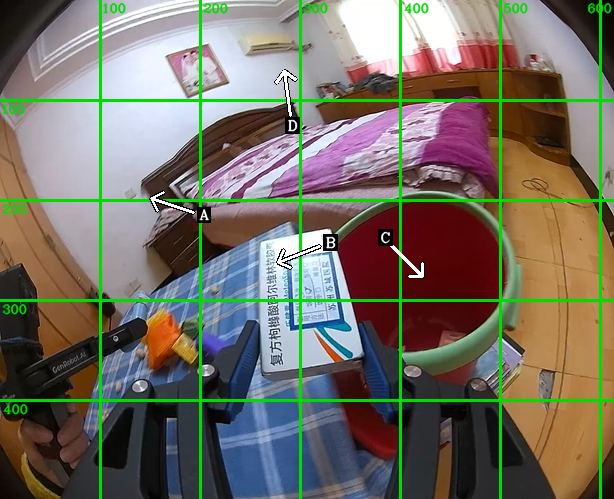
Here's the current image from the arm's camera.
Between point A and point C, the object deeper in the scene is point A.
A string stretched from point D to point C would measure 3.42 m.
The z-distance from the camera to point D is 2.40 m.
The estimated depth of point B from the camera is 0.14 m.
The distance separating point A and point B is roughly 2.18 m.
